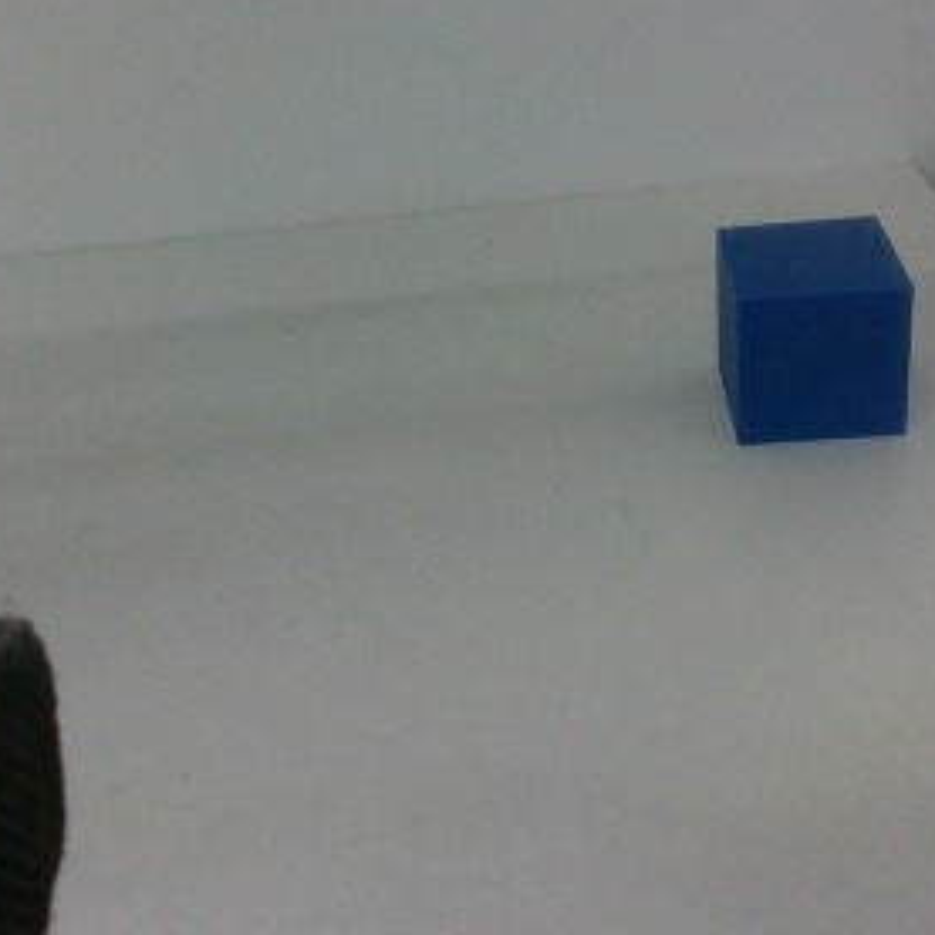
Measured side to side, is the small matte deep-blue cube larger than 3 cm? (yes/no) yes
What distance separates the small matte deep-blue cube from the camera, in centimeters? ~44.8 cm
